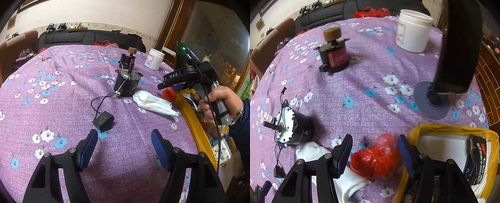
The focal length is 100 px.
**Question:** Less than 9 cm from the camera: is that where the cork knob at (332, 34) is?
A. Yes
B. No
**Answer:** B

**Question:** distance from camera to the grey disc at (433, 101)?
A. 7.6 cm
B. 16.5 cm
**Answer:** B

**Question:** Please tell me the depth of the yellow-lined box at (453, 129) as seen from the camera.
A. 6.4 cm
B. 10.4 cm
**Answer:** B

